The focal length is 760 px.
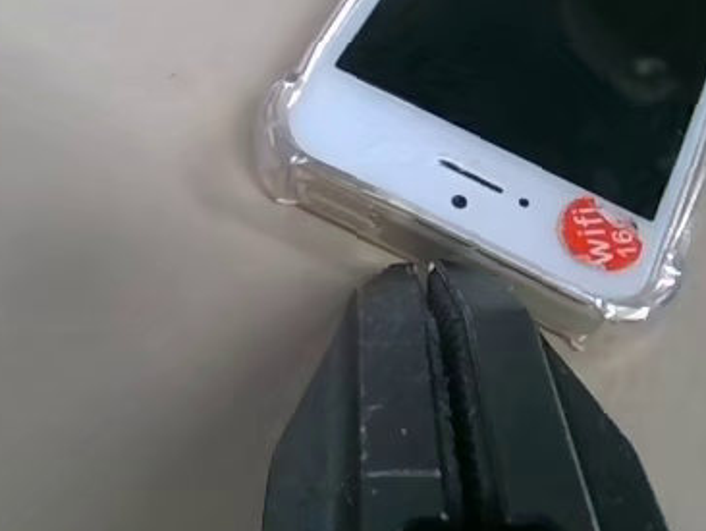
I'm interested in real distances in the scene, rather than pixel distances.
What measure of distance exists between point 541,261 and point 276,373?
38 millimetres

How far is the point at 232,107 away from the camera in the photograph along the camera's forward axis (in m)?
0.114

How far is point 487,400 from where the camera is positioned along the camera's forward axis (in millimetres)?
65

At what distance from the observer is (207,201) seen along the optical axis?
0.107 metres

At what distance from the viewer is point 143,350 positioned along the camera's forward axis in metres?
0.096

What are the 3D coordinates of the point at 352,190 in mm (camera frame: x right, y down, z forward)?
(0, -10, 103)

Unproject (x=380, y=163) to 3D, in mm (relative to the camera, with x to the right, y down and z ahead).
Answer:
(4, -14, 104)

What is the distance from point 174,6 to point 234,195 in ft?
0.112

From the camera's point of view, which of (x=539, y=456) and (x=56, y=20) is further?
(x=56, y=20)

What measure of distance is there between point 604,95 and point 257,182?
2.12 inches

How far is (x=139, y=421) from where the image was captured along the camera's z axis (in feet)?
0.299

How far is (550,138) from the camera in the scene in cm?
11.0

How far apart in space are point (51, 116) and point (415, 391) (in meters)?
0.070

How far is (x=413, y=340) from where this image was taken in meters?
0.075

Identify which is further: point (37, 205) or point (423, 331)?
point (37, 205)

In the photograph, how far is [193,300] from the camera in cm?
10.1
